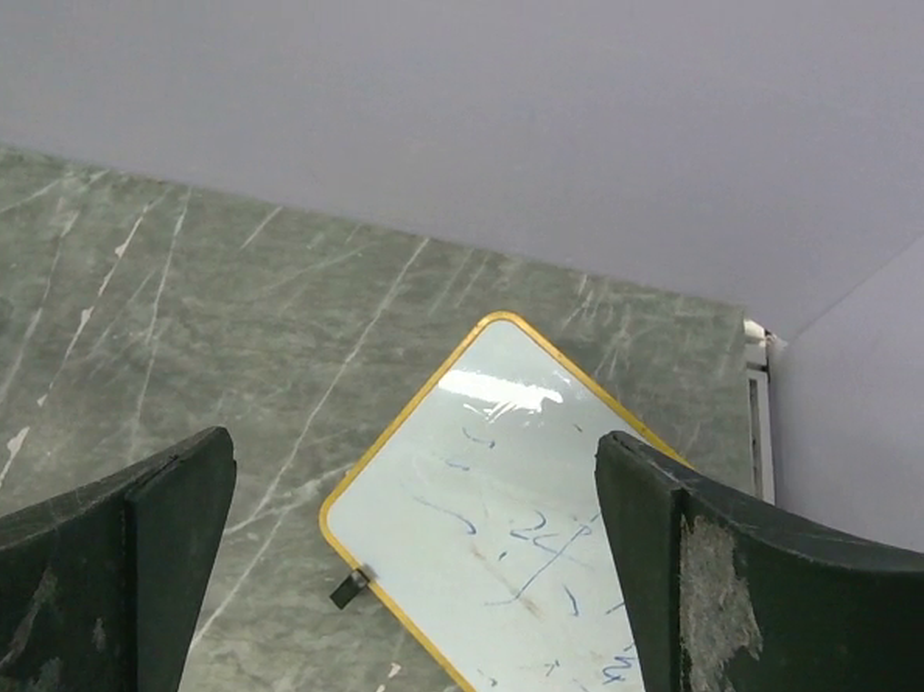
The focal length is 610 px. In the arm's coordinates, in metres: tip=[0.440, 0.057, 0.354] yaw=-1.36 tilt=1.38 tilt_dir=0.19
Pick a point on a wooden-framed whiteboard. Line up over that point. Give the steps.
Wooden-framed whiteboard: pixel (469, 520)
Where the gripper would land: (390, 605)
Error right in the picture ≈ 0.050 m
Error up in the picture ≈ 0.050 m
Picture right, in the arm's axes = (cos(yaw), sin(yaw)) = (cos(-1.36), sin(-1.36)) = (0.209, -0.978)
Picture up, in the arm's axes = (-sin(yaw), cos(yaw)) = (0.978, 0.209)
Move = error right × picture right + error up × picture up = 0.050 × (0.209, -0.978) + 0.050 × (0.978, 0.209) = (0.059, -0.038) m
New position = tip + move = (0.440, 0.057) + (0.059, -0.038) = (0.499, 0.019) m
Length of the move = √(0.059² + (-0.038)²) = 0.070 m
Lined up already (within 0.02 m)? 0.070 ≥ 0.02, so no
